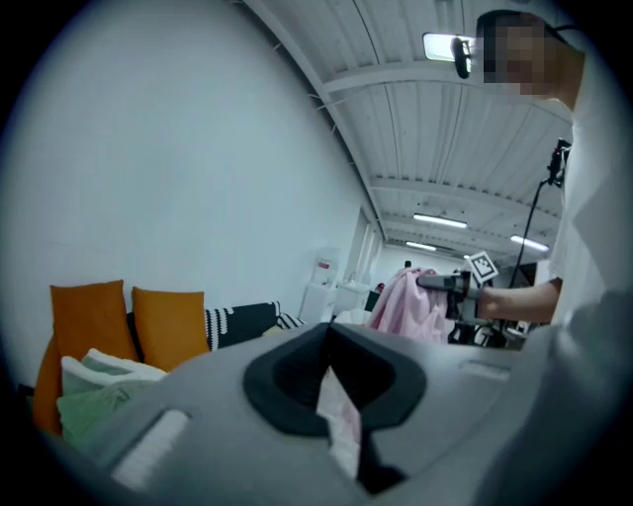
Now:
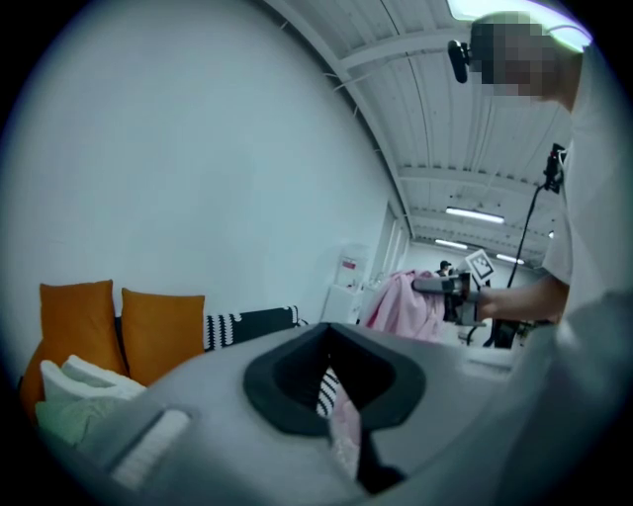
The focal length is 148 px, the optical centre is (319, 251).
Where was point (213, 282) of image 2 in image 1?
[210, 280]
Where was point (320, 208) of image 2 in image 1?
[299, 216]
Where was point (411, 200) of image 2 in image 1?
[383, 206]
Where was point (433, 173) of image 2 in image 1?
[402, 184]
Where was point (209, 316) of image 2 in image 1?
[207, 310]
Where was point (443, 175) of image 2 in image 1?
[411, 186]
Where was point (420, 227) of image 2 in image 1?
[392, 231]
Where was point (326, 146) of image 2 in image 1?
[306, 163]
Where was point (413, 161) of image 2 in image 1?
[384, 173]
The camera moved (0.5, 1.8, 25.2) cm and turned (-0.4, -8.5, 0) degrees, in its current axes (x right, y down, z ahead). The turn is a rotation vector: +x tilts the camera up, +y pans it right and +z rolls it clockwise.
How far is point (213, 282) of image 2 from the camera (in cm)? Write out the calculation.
Match in image 1: (210, 280)
Lens distortion: too large to triangulate
Depth ≈ 79.3 cm
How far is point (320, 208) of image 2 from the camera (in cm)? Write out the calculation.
Match in image 1: (299, 216)
Lens distortion: small
With the camera's turn undone = (299, 216) rotated by (0.4, 8.5, 0) degrees = (321, 215)
Shift in y = 215 − 208 = 7 px, too small to triangulate
Depth ≈ 138.6 cm
